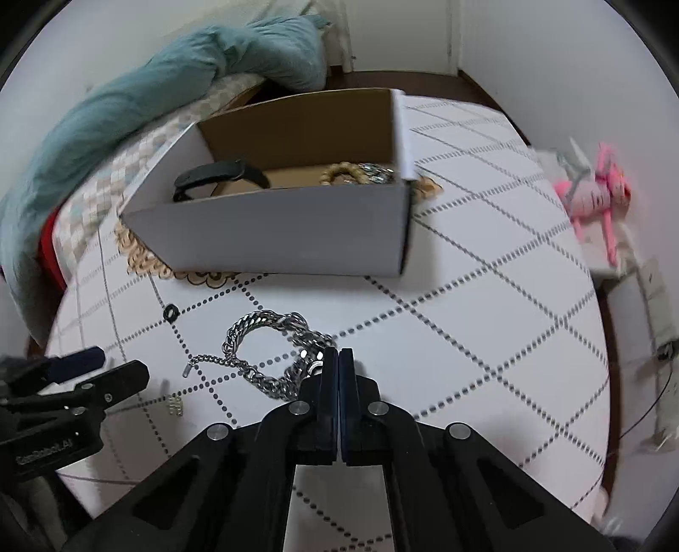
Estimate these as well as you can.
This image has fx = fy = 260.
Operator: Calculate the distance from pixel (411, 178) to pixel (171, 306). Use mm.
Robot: Approx. 177 millimetres.
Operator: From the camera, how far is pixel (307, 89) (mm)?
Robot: Approx. 968 millimetres.
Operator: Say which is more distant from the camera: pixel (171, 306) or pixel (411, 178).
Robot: Pixel (171, 306).
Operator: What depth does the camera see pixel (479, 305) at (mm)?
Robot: Approx. 138 millimetres.
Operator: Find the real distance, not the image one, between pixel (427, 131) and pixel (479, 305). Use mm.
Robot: Approx. 203 millimetres.
